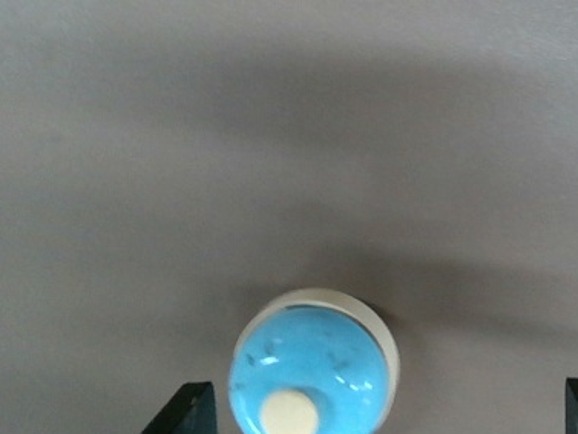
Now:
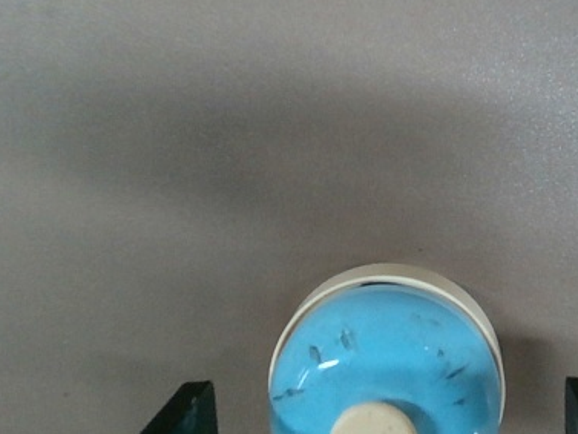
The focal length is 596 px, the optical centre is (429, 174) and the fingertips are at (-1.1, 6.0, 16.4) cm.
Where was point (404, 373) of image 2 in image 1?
[307, 369]
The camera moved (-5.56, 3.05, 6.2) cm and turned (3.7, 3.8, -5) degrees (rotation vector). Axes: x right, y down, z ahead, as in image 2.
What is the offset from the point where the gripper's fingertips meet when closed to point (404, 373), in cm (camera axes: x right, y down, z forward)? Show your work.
Match in image 1: (307, 369)
Lens distortion: small
Corrected for the turn = (307, 369) rotated by (-3.7, -3.8, 5) degrees = (243, 403)
Shift in x = 243 - 404 = -161 px
Pixels from centre = 243 - 429 = -186 px
Depth = (focal length * move right - pixels from centre * move ahead) / shift = (596 * (-5.56) - (-186) * 6.2) / (-161) = (-3313.76 - (-1153.2)) / (-161) = -2160.56 / (-161) = 13.4 cm
Right of the camera = (x - centre x) * depth / focal length = (404 - 429) * 13.4 / 596 = -0.6 cm
Down from the camera = (y - centre y) * depth / focal length = (373 - 174) * 13.4 / 596 = 4.5 cm
From the fingertips = (right, down, depth) - fingertips = (-0.6, 4.5, 13.4) - (-1.1, 6.0, 16.4) = (0.5, -1.5, -3.0) cm
Between the fingers? maybe
